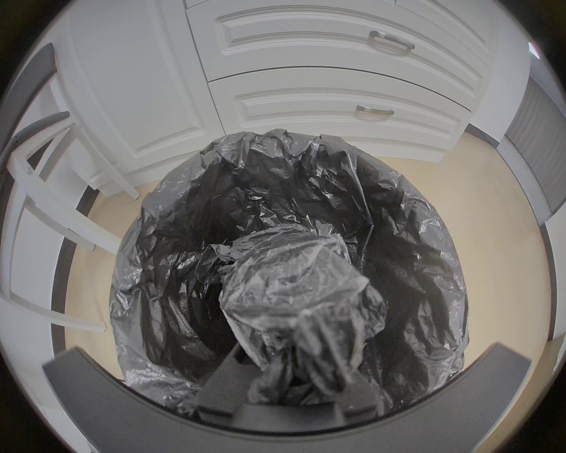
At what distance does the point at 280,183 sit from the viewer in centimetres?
11.0

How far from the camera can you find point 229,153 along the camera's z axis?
0.300 feet

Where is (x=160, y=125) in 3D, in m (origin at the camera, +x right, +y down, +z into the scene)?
(-0.340, -0.281, 0.302)

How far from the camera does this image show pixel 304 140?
0.094 metres

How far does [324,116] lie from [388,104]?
178 mm

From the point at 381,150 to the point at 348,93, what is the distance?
9.25 inches

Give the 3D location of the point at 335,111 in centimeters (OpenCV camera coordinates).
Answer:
(13.2, -29.1, 31.7)

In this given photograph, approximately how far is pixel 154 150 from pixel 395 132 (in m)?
0.750

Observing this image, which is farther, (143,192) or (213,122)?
(143,192)

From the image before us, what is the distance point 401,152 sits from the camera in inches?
16.30

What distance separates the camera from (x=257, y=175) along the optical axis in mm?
104

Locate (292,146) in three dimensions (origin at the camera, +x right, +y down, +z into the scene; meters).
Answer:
(0.006, -0.054, 0.094)

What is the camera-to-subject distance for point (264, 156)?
0.309ft

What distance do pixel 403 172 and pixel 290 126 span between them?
0.394 m

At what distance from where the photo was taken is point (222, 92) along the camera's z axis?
0.863 feet

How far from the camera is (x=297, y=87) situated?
0.874ft

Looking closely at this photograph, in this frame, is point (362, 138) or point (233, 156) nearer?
point (233, 156)

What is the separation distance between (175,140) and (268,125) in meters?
0.280

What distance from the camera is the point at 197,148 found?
0.394m

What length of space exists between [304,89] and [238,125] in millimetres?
187

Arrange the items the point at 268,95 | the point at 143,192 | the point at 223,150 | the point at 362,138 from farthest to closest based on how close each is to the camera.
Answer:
the point at 143,192, the point at 362,138, the point at 268,95, the point at 223,150

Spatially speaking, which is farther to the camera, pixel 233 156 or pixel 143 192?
pixel 143 192

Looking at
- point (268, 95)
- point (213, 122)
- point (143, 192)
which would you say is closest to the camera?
point (268, 95)
